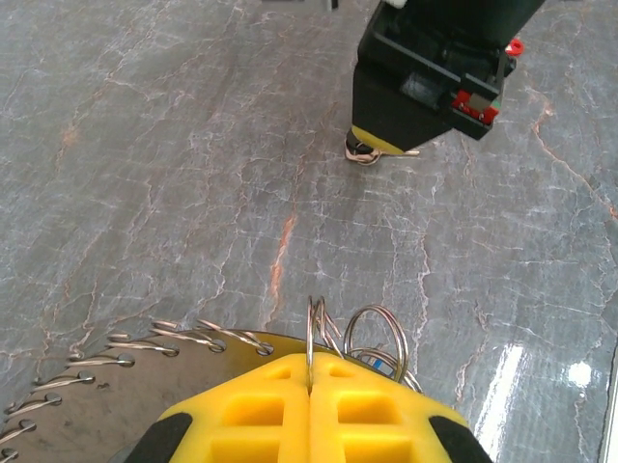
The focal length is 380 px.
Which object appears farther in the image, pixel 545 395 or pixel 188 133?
pixel 188 133

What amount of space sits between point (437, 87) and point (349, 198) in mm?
101

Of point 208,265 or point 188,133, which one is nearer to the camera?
point 208,265

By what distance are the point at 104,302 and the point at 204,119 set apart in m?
0.145

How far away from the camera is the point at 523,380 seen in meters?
0.192

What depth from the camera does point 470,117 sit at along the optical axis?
0.164 m

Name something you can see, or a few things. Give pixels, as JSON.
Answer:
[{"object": "keyring", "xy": [309, 327]}]

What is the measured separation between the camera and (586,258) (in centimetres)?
23.1

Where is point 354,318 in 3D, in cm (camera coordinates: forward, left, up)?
(20.1, -2.7, -4.6)

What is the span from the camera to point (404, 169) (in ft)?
0.856

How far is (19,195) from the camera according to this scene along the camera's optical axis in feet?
0.772

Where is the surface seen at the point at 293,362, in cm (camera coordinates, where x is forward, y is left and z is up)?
(8.5, 0.3, -2.9)

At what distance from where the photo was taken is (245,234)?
228 millimetres

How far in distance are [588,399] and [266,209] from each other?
0.199 m

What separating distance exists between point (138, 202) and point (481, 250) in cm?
21.4

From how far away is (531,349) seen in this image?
201mm

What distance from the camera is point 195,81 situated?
29.8 cm

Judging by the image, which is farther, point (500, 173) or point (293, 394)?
point (500, 173)
